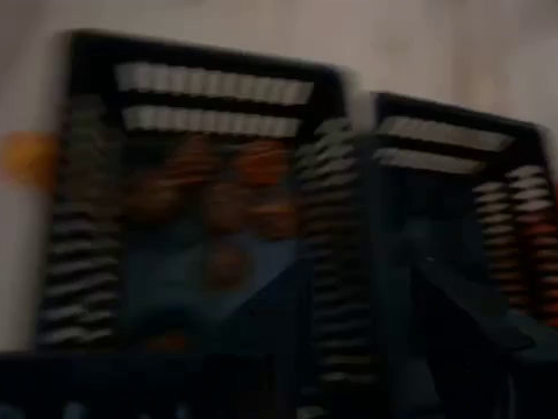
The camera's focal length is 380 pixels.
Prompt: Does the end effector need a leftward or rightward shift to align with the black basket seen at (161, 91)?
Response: left

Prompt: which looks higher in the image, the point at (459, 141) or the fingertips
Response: the point at (459, 141)

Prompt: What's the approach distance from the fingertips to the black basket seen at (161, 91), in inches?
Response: 3.1

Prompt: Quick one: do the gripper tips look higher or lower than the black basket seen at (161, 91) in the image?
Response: lower

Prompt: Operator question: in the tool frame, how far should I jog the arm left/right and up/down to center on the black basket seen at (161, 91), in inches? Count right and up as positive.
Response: -3.5, 1.9

